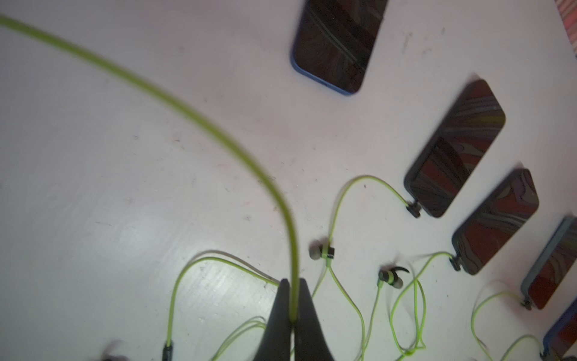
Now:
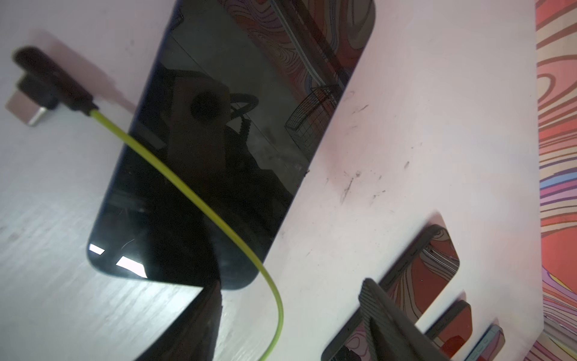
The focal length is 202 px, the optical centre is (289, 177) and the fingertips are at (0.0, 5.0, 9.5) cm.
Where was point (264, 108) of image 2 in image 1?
out of view
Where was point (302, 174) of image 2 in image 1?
[380, 23]
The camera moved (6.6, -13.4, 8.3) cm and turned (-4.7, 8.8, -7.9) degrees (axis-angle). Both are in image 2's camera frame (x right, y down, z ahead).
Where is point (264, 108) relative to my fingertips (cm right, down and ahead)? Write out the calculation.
Match in image 1: out of view, so can't triangulate
Depth by eye ≈ 8.6 cm
Right of the camera ≈ -1.1 cm
Down from the camera ≈ -2.7 cm
From the fingertips = (right, down, depth) − fingertips = (-1.1, -2.7, 8.6) − (0.0, 5.0, 9.5) = (-1.1, -7.7, -0.9) cm
Between the fingers? no
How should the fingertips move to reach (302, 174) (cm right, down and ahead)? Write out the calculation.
Match in image 1: (380, 23)
Lens distortion: small, but non-square pixels can throw off triangulation
Depth by eye ≈ 10.1 cm
Right of the camera = (x − centre x) × depth / focal length = (302 − 289) × 10.1 / 202 = 0.6 cm
Down from the camera = (y − centre y) × depth / focal length = (174 − 177) × 10.1 / 202 = -0.1 cm
From the fingertips = (right, down, depth) − fingertips = (0.6, -0.1, 10.1) − (0.0, 5.0, 9.5) = (0.6, -5.1, 0.6) cm
Between the fingers? no
